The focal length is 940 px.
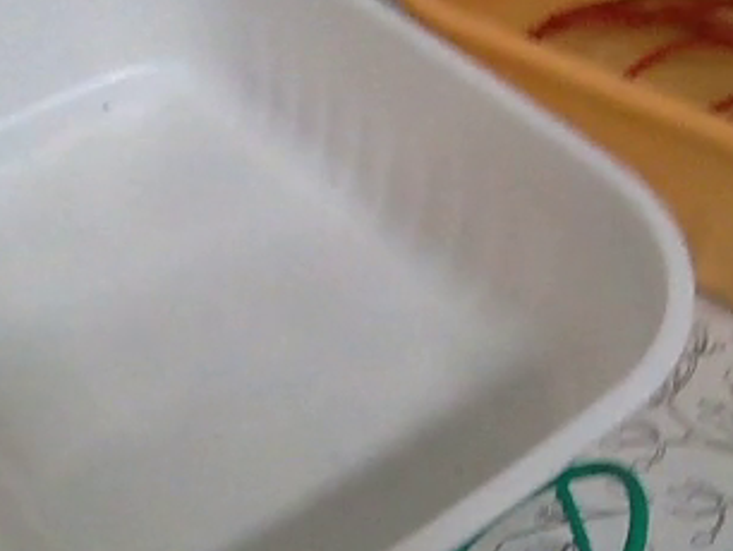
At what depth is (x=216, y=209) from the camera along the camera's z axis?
0.996ft

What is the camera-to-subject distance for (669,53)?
35.8 cm

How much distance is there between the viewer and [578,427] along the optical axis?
7.08 inches

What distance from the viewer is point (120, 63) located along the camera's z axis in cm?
33.8

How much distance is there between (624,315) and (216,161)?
6.10 inches

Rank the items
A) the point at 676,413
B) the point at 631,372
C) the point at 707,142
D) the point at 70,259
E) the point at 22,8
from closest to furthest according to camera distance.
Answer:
the point at 631,372 < the point at 707,142 < the point at 676,413 < the point at 70,259 < the point at 22,8

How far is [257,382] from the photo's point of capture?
0.851ft

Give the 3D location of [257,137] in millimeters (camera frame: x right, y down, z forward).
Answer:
(-38, -47, 325)

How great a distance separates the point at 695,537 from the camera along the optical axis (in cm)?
23.5

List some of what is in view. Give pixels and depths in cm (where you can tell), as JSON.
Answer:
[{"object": "thin green cable", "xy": [638, 516]}, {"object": "white tray", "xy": [180, 247], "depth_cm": 29.2}]

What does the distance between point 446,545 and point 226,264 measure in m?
0.145

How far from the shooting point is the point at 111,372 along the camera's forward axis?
0.259m

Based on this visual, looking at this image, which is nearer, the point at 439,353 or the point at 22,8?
the point at 439,353

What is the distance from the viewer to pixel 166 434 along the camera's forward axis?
24.7 cm

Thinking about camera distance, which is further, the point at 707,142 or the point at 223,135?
the point at 223,135

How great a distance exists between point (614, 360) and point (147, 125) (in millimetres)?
190

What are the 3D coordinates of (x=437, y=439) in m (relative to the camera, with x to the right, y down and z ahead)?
(0.018, 0.044, 0.250)

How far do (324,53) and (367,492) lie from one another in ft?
0.441
